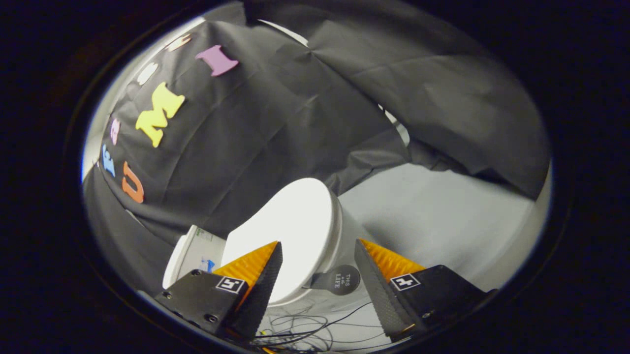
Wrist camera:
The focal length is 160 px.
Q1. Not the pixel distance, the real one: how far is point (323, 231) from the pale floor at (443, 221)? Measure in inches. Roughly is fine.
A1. Around 19 in.

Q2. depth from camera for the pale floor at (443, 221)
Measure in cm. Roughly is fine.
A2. Around 41 cm.

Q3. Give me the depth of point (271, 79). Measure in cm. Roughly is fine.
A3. Around 65 cm.

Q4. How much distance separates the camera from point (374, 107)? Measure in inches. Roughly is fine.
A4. Around 28 in.

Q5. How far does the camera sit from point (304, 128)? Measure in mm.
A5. Around 861 mm.

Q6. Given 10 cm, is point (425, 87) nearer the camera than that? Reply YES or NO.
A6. NO.

